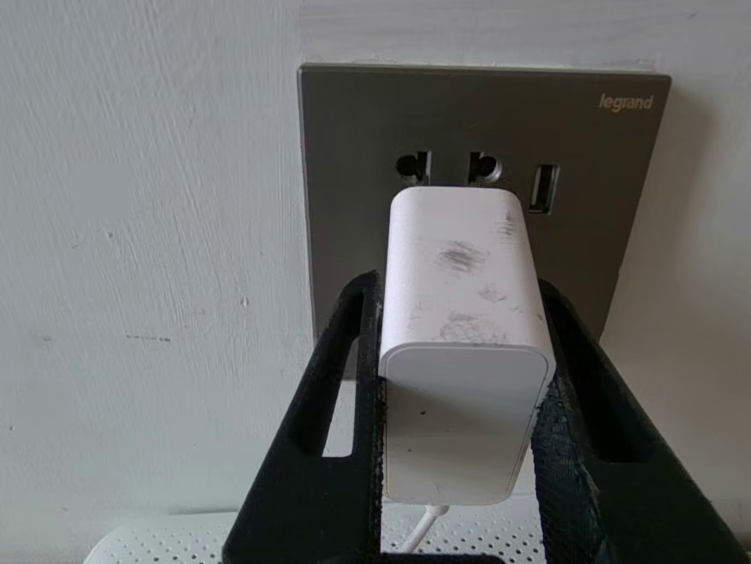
<question>Supposing the image were spun a quarter turn four times, would the dark-grey wall socket lie to the left or right of the white adapter?</question>
<answer>right</answer>
<question>For an observer way out past the white adapter and the dark-grey wall socket, facing the camera, which would be the foreground object, the dark-grey wall socket or the white adapter?</question>
<answer>the dark-grey wall socket</answer>
<question>If a sideways scanning beam hits the white adapter after the dark-grey wall socket, is it travelling toward the right or left?</question>
<answer>left</answer>
<question>Discarding the one that sits lower in the picture, which of the white adapter or the dark-grey wall socket is kept?</question>
<answer>the dark-grey wall socket</answer>
<question>Tearing strips off a print of this image starting at its top, which of the dark-grey wall socket or the white adapter is torn away first?</question>
<answer>the dark-grey wall socket</answer>
